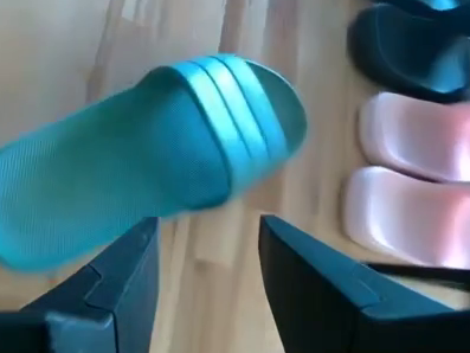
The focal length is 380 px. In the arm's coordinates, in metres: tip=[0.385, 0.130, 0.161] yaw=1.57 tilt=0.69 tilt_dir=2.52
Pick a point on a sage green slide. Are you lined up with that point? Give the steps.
Sage green slide: pixel (168, 147)
Where the gripper would land if lowered straight down: (90, 233)
Offset right in the image ≈ 0.043 m
Offset up in the image ≈ 0.056 m
Image right, in the arm's axes = (cos(yaw), sin(yaw)) = (cos(1.57), sin(1.57)) = (0.001, 1.000)
Image up, in the arm's axes = (-sin(yaw), cos(yaw)) = (-1.000, 0.001)
Move = offset right · image right + offset up · image up = 0.043 · (0.001, 1.000) + 0.056 · (-1.000, 0.001) = (-0.056, 0.043) m
New position = tip + move = (0.385, 0.130) + (-0.056, 0.043) = (0.329, 0.173) m
Length of the move = √((-0.056)² + 0.043²) = 0.071 m
Lined up (within 0.02 m)? 0.071 ≥ 0.02, so no
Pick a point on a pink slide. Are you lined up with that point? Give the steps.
Pink slide: pixel (445, 142)
Where the gripper would land if lowered straight down: (90, 233)
Offset right in the image ≈ 0.400 m
Offset up in the image ≈ 0.104 m
Image right, in the arm's axes = (cos(yaw), sin(yaw)) = (cos(1.57), sin(1.57)) = (0.001, 1.000)
Image up, in the arm's axes = (-sin(yaw), cos(yaw)) = (-1.000, 0.001)
Move = offset right · image right + offset up · image up = 0.400 · (0.001, 1.000) + 0.104 · (-1.000, 0.001) = (-0.104, 0.400) m
New position = tip + move = (0.385, 0.130) + (-0.104, 0.400) = (0.281, 0.530) m
Length of the move = √((-0.104)² + 0.400²) = 0.413 m
Lined up (within 0.02 m)? 0.413 ≥ 0.02, so no
